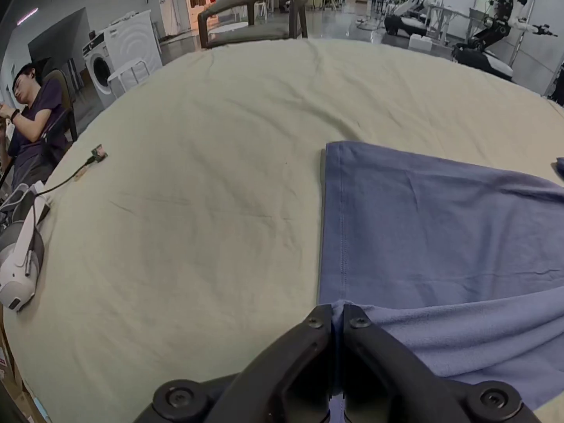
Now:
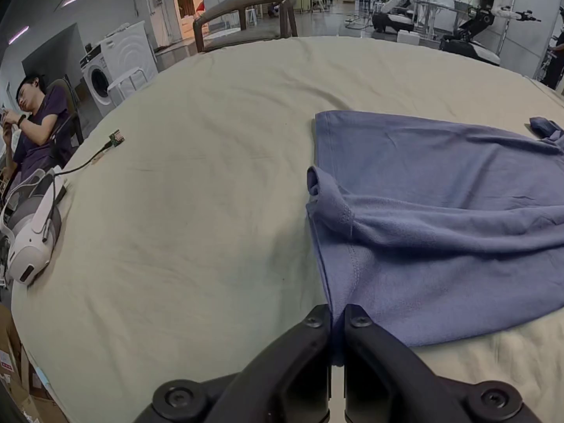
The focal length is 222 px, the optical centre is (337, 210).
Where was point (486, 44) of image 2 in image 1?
[499, 55]
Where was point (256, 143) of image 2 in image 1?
[248, 189]
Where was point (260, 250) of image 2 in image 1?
[254, 348]
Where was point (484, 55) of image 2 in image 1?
[497, 66]
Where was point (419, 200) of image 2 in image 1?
[443, 293]
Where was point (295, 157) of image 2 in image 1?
[296, 218]
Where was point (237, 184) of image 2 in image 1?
[224, 252]
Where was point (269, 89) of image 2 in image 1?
[270, 107]
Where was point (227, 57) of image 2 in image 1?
[229, 59]
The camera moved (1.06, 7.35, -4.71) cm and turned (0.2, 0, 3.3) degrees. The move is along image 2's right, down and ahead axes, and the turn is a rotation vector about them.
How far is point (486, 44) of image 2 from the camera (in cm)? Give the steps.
In image 1: (499, 55)
Lens distortion: too large to triangulate
Estimated depth ≈ 236.6 cm
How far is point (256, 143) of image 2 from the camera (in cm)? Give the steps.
In image 1: (248, 189)
Lens distortion: too large to triangulate
Estimated depth ≈ 27.1 cm
